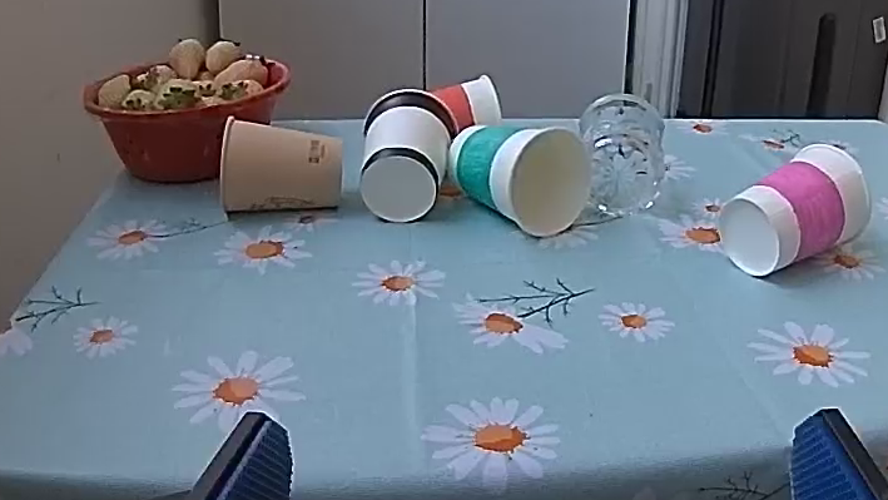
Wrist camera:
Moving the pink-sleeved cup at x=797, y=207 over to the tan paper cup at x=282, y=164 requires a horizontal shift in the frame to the left.
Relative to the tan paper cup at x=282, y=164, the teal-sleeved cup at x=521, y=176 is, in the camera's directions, 167 millimetres to the right, 10 millimetres down and 11 millimetres back.
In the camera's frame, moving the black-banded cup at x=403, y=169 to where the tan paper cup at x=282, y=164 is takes 86 millimetres to the left, 4 millimetres up and 4 millimetres back.
